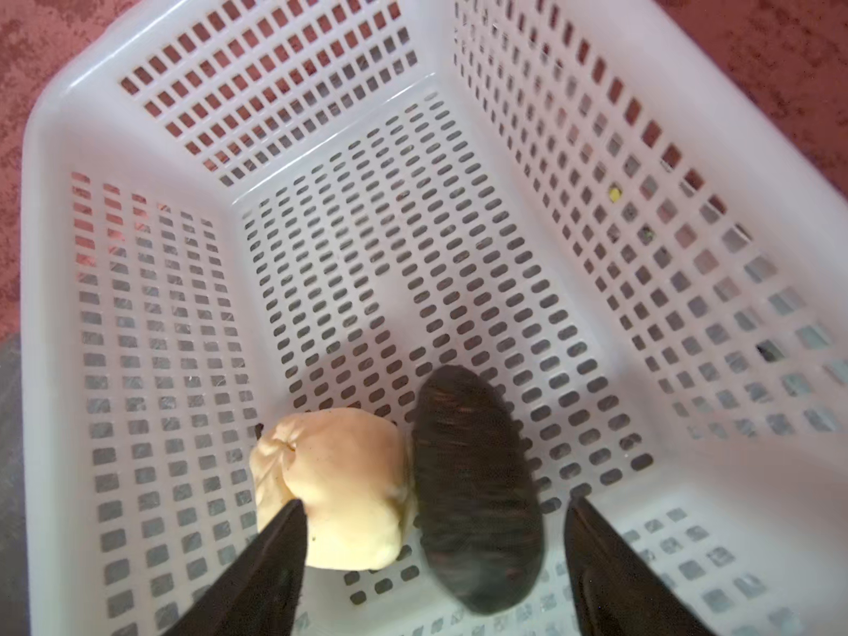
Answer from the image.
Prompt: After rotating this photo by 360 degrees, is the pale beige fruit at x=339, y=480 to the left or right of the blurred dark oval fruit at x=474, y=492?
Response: Left.

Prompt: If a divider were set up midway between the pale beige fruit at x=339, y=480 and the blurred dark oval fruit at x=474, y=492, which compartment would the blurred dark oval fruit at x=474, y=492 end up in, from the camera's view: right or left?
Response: Right.

